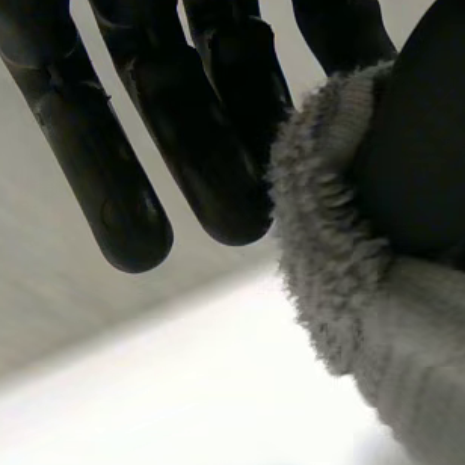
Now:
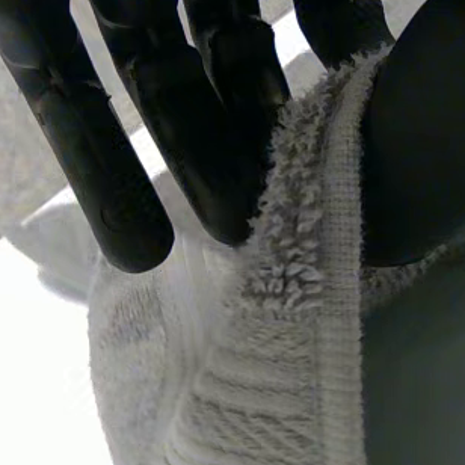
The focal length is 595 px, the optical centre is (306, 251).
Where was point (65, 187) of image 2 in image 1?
out of view
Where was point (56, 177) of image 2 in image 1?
out of view
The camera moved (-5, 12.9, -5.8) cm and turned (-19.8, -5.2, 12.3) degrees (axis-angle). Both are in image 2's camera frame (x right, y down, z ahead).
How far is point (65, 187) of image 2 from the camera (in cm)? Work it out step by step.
Match in image 1: out of view, so can't triangulate
Estimated depth ~ 64.4 cm
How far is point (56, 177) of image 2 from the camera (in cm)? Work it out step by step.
Match in image 1: out of view, so can't triangulate
Estimated depth ~ 63.8 cm
